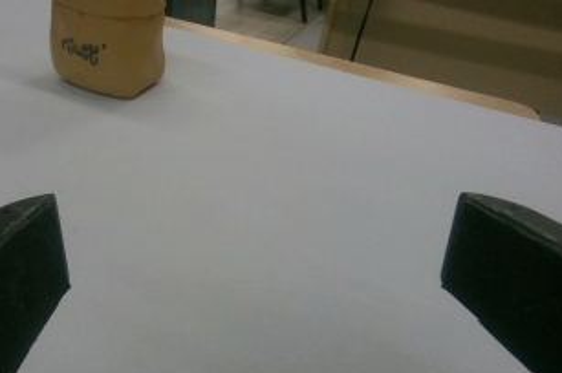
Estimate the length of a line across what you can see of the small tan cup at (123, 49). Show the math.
Actual size ~ 8.0 cm
Edge pixels: (52, 49), (162, 49)
Size in pixels = 162 - 52 = 110 px
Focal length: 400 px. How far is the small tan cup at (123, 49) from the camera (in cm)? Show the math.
Distance from the camera = focal length * actual size / size in pixels = 400 * 8.0 / 110 = 29.1 cm
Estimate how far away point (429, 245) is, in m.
0.210
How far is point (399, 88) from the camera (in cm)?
37.8
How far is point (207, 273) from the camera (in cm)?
18.3
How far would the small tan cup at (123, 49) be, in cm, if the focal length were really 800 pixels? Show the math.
Distance from the camera = focal length * actual size / size in pixels = 800 * 8.0 / 110 = 58.2 cm
